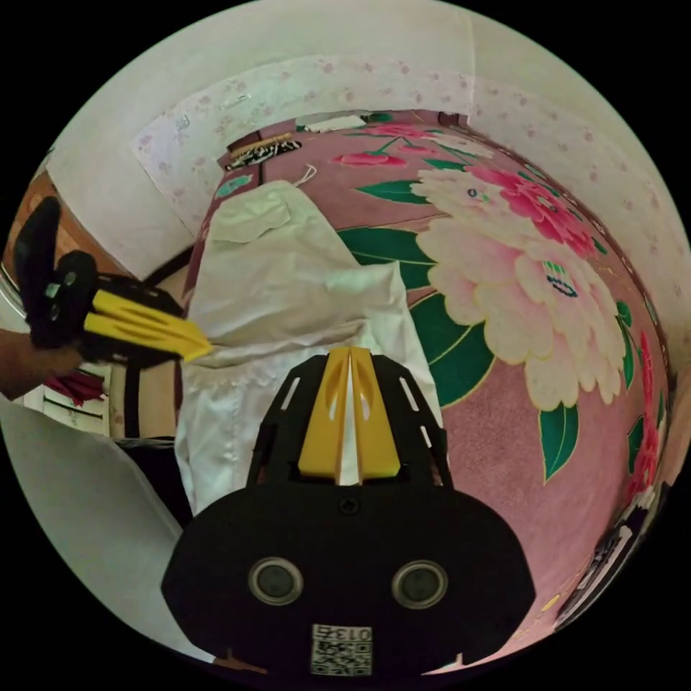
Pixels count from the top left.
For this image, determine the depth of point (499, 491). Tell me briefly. About 19.7 cm.
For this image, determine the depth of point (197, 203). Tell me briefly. About 126.7 cm.
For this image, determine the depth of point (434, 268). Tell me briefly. About 32.7 cm.
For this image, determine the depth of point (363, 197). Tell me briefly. About 43.3 cm.
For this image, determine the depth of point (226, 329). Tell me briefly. About 28.8 cm.
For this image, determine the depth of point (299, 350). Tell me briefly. About 26.6 cm.
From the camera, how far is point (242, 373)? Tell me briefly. Close to 26.2 cm.
